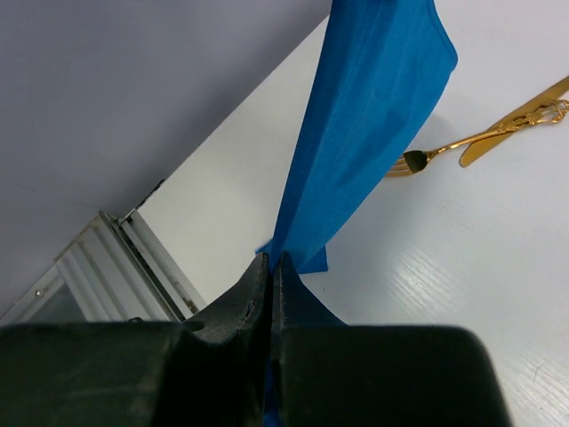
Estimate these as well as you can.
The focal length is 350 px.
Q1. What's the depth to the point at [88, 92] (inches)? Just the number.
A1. 14.6

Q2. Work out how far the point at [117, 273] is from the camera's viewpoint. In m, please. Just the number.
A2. 0.434

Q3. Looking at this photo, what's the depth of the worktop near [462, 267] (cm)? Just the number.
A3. 32.6

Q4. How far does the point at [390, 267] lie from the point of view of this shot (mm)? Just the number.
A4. 347

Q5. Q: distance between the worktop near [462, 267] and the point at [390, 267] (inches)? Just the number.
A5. 2.6

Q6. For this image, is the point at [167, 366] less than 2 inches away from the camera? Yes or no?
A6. yes

